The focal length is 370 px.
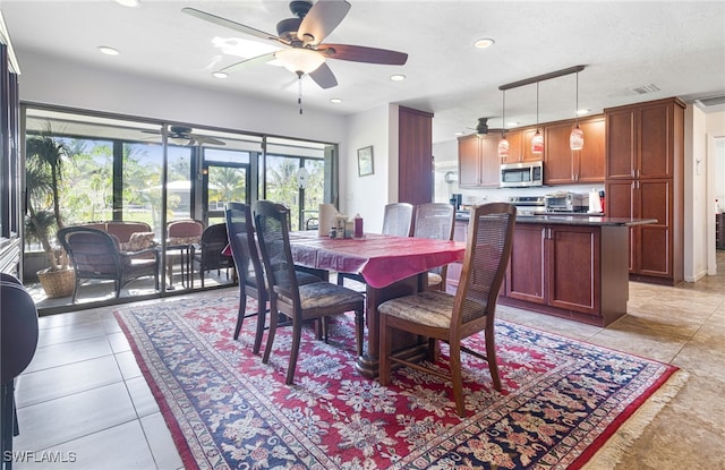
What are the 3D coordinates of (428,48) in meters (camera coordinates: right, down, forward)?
(0.58, -1.64, 3.22)

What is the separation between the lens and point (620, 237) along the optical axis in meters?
3.45

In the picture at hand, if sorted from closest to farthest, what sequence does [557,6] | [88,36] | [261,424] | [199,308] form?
[261,424] → [557,6] → [88,36] → [199,308]

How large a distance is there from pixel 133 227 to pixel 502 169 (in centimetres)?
586

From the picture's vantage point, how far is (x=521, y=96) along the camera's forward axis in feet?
15.6

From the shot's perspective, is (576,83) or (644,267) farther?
(644,267)

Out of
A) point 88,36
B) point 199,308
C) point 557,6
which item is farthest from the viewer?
point 199,308

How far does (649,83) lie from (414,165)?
113 inches

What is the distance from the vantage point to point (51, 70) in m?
3.51

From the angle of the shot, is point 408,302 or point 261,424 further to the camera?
point 408,302

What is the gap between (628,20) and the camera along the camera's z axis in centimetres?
272

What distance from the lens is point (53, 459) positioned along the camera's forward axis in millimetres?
1496

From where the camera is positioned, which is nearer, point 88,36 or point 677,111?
point 88,36

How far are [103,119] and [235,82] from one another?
1.42m

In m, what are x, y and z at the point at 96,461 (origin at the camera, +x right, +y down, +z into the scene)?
(-1.07, 0.91, 1.48)

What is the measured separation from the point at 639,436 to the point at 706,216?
18.2 feet

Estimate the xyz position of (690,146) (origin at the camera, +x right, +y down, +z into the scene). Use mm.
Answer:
(4379, -1180, 4910)

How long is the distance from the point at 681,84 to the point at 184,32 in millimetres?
5213

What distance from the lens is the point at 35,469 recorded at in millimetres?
1437

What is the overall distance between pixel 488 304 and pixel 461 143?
5.96 meters

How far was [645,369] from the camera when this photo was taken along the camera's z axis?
2.31 meters

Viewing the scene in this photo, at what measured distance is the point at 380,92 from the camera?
4520 millimetres

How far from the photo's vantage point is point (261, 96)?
4691mm
